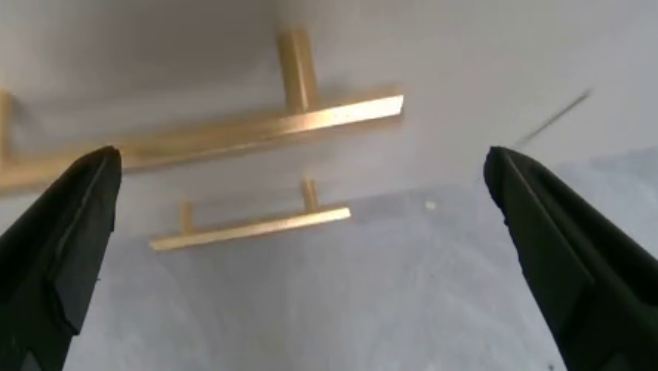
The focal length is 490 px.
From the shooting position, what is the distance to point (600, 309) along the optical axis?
8.5 centimetres

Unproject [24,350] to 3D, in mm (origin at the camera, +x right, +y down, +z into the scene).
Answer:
(-46, 25, 69)

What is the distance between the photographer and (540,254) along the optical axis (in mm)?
101

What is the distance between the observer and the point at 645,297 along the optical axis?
0.085 m

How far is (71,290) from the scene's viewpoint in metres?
0.085

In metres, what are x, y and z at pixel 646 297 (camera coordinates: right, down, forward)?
(0.050, 0.018, 0.084)

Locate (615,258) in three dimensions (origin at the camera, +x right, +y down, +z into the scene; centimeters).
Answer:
(4.8, 1.2, 8.9)

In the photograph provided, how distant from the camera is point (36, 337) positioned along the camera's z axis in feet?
0.239

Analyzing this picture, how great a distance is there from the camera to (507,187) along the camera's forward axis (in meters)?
0.116

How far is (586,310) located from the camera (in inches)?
3.48

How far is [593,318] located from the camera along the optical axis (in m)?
0.087

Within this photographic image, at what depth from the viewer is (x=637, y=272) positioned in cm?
8.6
